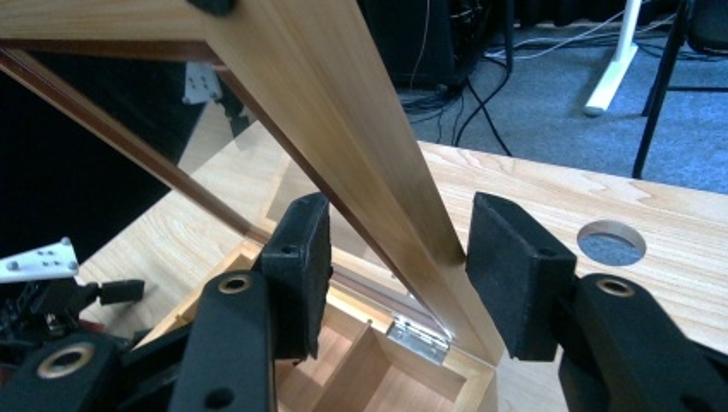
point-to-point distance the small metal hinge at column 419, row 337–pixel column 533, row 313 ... 6.4 inches
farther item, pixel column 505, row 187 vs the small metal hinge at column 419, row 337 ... Pixel column 505, row 187
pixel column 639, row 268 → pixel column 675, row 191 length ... 3.8 inches
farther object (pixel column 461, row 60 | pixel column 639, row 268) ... Pixel column 461, row 60
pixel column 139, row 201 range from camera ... 36.0 inches
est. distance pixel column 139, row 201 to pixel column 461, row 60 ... 50.8 inches
